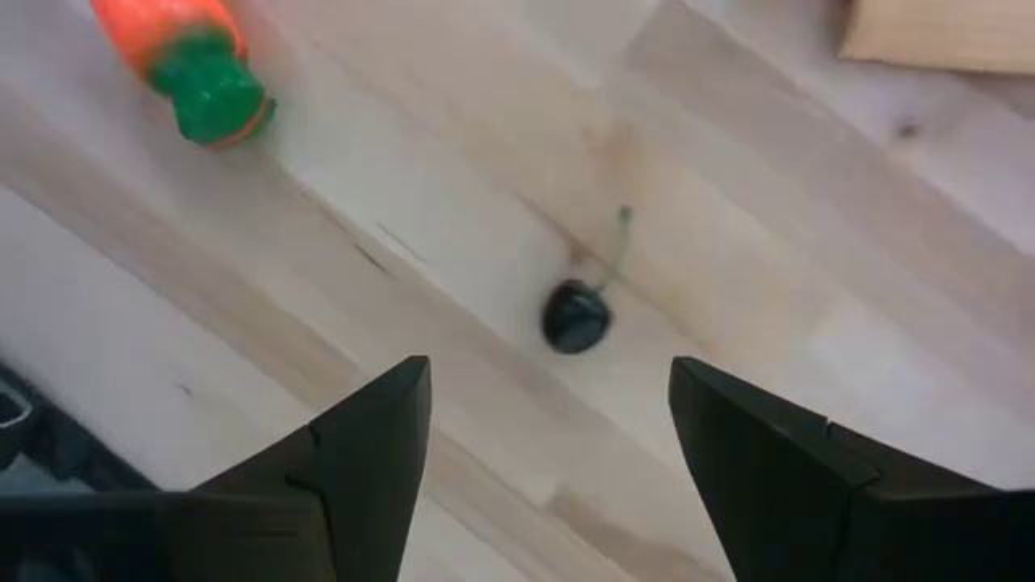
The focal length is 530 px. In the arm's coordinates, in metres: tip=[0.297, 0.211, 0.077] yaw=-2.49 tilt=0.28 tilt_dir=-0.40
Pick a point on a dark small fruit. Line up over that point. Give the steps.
Dark small fruit: at (576, 312)
Going straight down, the gripper lands at: (574, 320)
Gap right in the picture: about 0.000 m
Gap up in the picture: about 0.002 m
Picture right, in the arm's axes = (cos(yaw), sin(yaw)) = (cos(-2.49), sin(-2.49)) = (-0.795, -0.606)
Picture up, in the arm's axes = (-sin(yaw), cos(yaw)) = (0.606, -0.795)
Move = gap right * picture right + gap up * picture up = 0.000 * (-0.795, -0.606) + 0.002 * (0.606, -0.795) = (0.001, -0.002) m
New position = tip + move = (0.297, 0.211) + (0.001, -0.002) = (0.298, 0.209) m
Distance to move = sqrt(0.001^2 + (-0.002)^2) = 0.002 m
Already lined up (within 0.02 m)? 0.002 < 0.02, so yes
